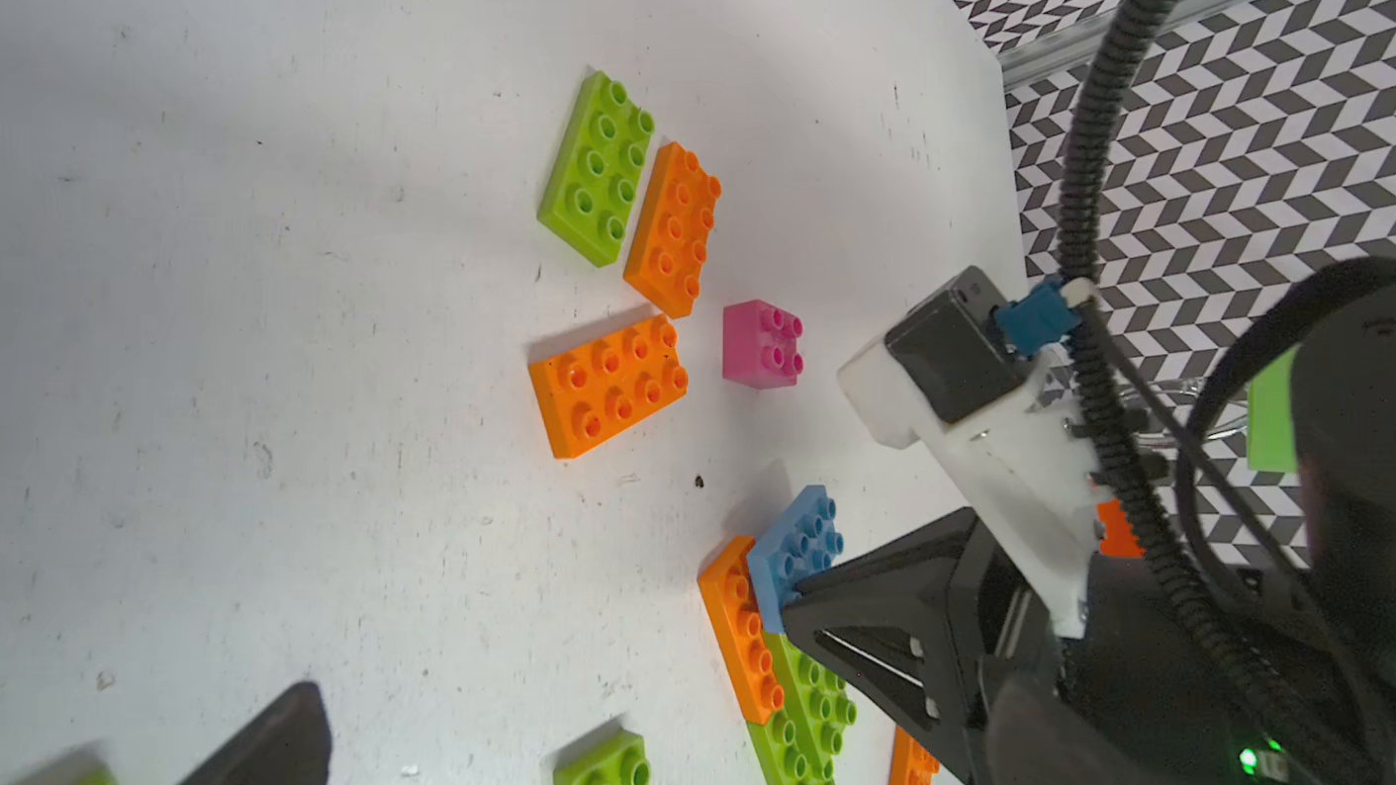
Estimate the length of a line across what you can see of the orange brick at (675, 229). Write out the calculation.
Physical span ≈ 6.4 cm
Opposite edges: (655, 304), (696, 158)
Apparent span = √((696 − 655)² + (304 − 158)²) = 152 px
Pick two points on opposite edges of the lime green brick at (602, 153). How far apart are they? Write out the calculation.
Physical span ≈ 6.6 cm
Opposite edges: (574, 247), (623, 86)
Apparent span = √((623 − 574)² + (247 − 86)²) = 168 px
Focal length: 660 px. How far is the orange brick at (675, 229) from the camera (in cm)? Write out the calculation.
Distance from the camera = focal length × physical span / apparent span = 660 × 6.4 / 152 = 27.8 cm
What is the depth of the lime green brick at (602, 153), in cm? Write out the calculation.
Distance from the camera = focal length × physical span / apparent span = 660 × 6.6 / 168 = 25.9 cm
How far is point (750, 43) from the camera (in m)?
0.359
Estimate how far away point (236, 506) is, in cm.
15.6
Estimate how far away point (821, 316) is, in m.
0.375
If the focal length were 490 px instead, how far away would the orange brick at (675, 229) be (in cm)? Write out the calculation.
Distance from the camera = focal length × physical span / apparent span = 490 × 6.4 / 152 = 20.6 cm
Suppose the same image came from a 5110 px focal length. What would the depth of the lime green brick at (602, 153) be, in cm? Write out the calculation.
Distance from the camera = focal length × physical span / apparent span = 5110 × 6.6 / 168 = 200.8 cm
